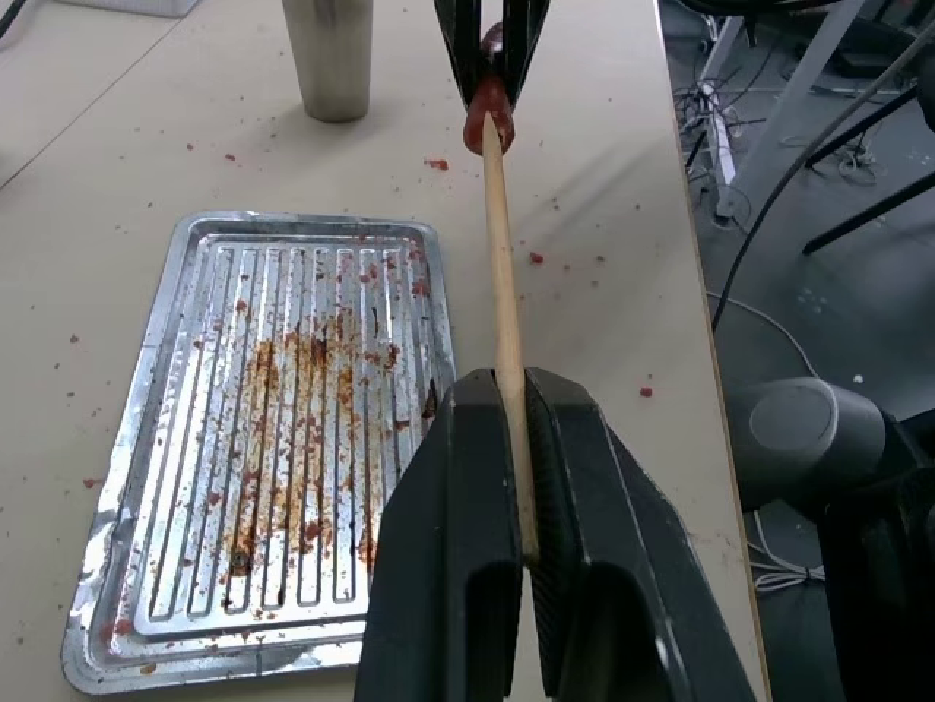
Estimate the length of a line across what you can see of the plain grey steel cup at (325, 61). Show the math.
Real size ~ 5.1 cm
Endpoints: (294, 61), (370, 61)
Size in pixels = 370 - 294 = 76 px
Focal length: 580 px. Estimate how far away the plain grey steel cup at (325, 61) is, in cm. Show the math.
Distance = focal length * real size / size in pixels = 580 * 5.1 / 76 = 38.9 cm
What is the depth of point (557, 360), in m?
0.280
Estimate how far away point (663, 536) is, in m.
0.063
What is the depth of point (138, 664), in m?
0.185
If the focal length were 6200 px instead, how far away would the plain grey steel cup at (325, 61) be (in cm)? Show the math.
Distance = focal length * real size / size in pixels = 6200 * 5.1 / 76 = 416.1 cm
